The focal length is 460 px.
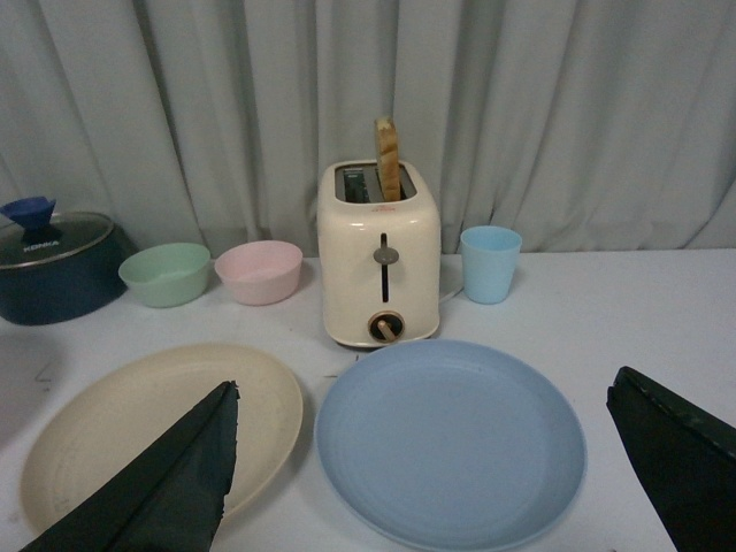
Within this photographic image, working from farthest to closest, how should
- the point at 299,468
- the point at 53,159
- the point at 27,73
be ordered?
1. the point at 53,159
2. the point at 27,73
3. the point at 299,468

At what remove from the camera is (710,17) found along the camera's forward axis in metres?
0.52

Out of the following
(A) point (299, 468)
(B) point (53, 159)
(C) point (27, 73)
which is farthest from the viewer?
(B) point (53, 159)

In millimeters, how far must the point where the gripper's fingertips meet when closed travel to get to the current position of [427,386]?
372

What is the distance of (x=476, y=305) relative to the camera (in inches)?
23.83

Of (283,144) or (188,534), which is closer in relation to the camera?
(188,534)

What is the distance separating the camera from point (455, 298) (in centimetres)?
62.0

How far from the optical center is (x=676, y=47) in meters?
0.54

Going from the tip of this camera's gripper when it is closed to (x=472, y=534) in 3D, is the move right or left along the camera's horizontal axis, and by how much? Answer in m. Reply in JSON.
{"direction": "right", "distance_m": 0.067}

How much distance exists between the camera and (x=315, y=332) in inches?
21.82

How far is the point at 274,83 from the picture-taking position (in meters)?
0.55

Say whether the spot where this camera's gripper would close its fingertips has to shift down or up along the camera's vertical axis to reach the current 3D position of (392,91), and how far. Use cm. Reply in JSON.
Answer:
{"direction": "up", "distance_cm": 25.5}

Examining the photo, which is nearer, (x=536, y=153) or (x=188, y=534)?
(x=188, y=534)

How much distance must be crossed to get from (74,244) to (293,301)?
28.5 centimetres

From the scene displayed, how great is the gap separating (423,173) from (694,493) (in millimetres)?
547

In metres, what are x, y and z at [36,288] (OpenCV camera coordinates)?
(-0.404, 0.008, 0.551)

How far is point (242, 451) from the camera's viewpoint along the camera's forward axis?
0.39m

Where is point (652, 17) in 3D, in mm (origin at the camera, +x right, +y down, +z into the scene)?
(326, -303, 521)

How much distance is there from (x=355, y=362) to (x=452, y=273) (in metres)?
0.27

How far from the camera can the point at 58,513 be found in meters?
0.34

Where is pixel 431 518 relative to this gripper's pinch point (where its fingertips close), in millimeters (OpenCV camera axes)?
(40, 155, 240)

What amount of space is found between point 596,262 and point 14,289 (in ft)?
2.60

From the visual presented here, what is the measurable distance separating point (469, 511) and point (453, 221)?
40.9 cm

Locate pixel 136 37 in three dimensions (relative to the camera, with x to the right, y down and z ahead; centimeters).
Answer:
(-27.0, -28.4, 52.8)

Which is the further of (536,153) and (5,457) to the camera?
(536,153)

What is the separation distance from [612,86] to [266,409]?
55.8 centimetres

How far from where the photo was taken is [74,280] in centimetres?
57.0
